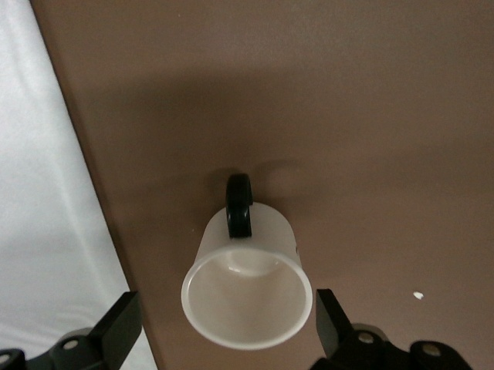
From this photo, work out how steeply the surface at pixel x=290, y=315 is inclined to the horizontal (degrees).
89°
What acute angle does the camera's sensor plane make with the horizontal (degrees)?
21°
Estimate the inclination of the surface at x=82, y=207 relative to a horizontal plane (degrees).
0°
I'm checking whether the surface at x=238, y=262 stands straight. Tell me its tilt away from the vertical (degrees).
86°
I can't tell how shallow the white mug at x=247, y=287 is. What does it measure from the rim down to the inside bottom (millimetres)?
79 millimeters
